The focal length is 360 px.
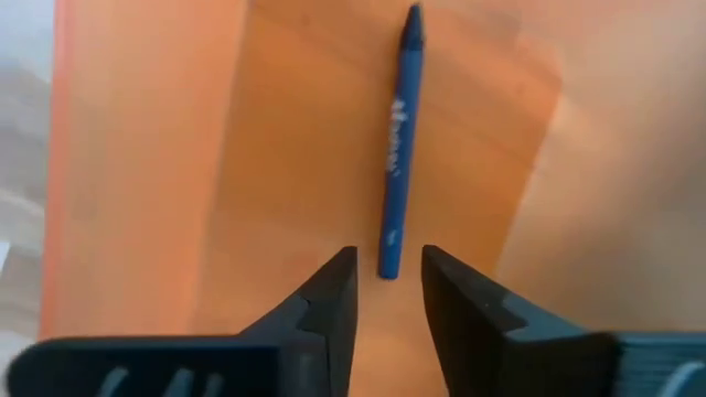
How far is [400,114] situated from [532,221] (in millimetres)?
68

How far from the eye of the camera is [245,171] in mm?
116

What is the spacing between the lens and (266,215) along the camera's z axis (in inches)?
4.77

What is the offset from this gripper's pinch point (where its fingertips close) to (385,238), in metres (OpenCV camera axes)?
(-0.002, -0.004, 0.017)

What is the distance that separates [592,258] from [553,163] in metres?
0.047

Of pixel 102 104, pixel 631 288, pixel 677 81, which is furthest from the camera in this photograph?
pixel 631 288

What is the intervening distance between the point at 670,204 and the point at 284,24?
0.162 m

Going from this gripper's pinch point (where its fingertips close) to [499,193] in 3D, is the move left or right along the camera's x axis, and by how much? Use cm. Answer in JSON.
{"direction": "right", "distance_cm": 4.1}

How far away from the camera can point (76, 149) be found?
107 millimetres

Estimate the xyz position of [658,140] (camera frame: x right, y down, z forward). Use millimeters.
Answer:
(113, -22, 135)

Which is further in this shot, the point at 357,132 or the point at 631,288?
the point at 631,288

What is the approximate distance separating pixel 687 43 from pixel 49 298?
0.778 ft

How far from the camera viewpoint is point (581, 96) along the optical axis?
126mm

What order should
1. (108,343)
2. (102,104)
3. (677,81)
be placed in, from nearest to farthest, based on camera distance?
(108,343), (102,104), (677,81)

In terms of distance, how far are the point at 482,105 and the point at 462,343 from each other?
8.1 cm

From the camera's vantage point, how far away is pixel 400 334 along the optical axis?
142 mm

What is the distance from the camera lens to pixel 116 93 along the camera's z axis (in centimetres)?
10.5

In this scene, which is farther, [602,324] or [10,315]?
[602,324]

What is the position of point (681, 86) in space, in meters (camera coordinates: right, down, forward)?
(0.118, -0.041, 0.130)

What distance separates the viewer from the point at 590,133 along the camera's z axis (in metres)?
0.130

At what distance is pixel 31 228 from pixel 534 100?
170mm

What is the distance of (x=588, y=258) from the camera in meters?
0.145

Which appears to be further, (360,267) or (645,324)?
(645,324)

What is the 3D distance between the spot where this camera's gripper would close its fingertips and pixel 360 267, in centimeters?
2.6

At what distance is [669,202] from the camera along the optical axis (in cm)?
14.3

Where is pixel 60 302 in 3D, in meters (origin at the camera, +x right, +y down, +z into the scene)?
(-0.101, 0.035, 0.119)

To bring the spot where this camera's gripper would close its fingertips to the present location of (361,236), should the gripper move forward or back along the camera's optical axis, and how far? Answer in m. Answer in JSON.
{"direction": "forward", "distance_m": 0.019}
